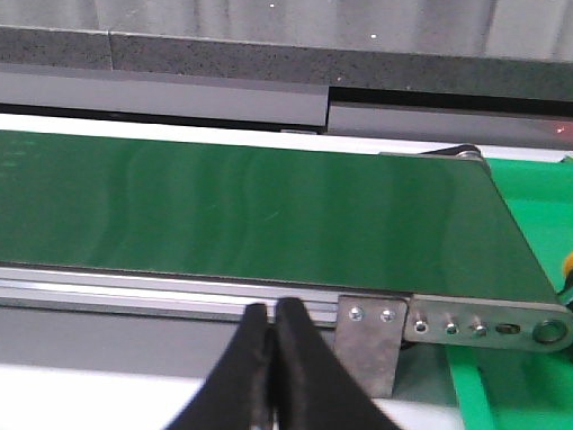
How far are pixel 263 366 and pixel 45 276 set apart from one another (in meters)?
0.22

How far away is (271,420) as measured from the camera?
0.08m

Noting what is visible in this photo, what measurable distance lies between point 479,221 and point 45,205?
10.01 inches

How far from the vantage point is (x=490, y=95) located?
0.55 metres

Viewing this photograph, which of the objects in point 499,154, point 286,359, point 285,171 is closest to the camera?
point 286,359

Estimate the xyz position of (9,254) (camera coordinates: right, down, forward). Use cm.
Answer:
(-14.1, 2.0, 28.1)

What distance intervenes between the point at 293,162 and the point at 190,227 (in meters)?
0.10

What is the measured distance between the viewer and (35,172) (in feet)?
1.15

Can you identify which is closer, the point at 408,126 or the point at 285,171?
the point at 285,171

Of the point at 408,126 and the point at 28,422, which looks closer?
the point at 28,422

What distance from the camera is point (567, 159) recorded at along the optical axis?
21.38 inches

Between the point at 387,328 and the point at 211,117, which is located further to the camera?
the point at 211,117

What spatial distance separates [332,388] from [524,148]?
1.872 ft

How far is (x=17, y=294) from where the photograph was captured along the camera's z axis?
0.28 meters

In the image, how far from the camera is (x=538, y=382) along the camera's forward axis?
322mm

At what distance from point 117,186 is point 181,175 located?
41mm

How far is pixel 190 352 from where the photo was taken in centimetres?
32.9

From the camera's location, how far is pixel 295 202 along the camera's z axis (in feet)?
1.11

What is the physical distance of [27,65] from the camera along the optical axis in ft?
1.85

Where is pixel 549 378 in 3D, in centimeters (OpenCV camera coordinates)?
(14.8, 9.2, 32.4)

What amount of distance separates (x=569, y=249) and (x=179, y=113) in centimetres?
38.9

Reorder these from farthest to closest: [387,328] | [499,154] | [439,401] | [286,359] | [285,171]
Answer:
[499,154] > [285,171] > [439,401] > [387,328] > [286,359]

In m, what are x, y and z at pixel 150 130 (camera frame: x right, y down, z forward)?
(-0.144, -0.090, 0.578)
